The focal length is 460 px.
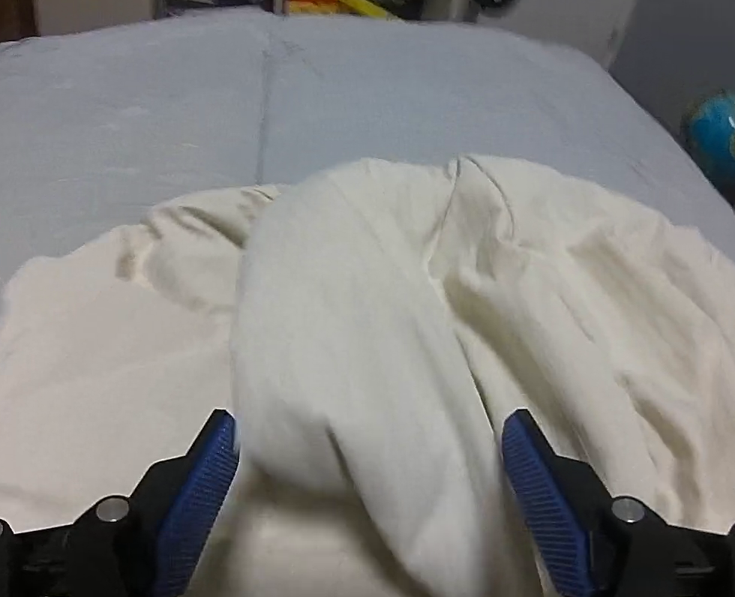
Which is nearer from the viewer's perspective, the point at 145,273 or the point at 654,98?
the point at 145,273

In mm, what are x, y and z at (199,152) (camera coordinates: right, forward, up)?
(-160, 404, 139)

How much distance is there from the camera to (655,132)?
0.64 metres

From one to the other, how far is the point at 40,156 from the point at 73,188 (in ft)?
0.32

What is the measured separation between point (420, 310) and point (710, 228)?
553 mm

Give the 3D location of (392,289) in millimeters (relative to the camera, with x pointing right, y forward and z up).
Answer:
(8, 153, 3)

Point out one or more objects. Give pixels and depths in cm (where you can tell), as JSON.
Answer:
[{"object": "grey-blue bed", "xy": [73, 172], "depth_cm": 37.0}, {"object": "cream cloth", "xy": [523, 292]}]

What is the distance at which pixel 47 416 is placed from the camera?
14.6 centimetres

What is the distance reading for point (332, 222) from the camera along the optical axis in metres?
0.17

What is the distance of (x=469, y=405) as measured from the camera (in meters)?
0.13

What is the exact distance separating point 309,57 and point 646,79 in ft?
6.14

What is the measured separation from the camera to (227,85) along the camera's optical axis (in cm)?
50.5

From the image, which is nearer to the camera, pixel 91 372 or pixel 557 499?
pixel 557 499

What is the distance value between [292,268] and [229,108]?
38.9cm

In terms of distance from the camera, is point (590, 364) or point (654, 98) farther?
point (654, 98)

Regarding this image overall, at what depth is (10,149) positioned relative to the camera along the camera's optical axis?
38.9 centimetres

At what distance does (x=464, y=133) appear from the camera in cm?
48.4

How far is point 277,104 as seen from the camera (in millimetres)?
482
